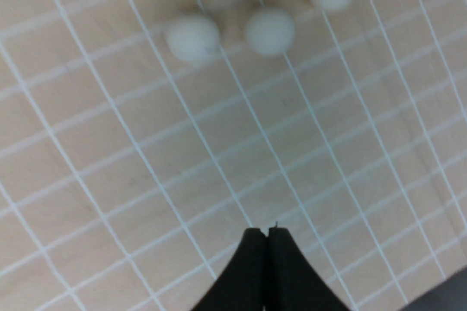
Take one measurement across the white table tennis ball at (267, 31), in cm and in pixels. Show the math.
Actual span ≈ 4.0 cm
Edges: (244, 31), (295, 31)
Span in the image = 295 - 244 = 51 px
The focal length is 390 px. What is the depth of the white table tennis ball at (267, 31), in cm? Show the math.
Depth = focal length × actual span / span in the image = 390 × 4.0 / 51 = 30.6 cm
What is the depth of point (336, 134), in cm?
34.8
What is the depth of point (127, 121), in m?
0.296
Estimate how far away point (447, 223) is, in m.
0.393
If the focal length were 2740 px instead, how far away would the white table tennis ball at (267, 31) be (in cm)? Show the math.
Depth = focal length × actual span / span in the image = 2740 × 4.0 / 51 = 214.9 cm
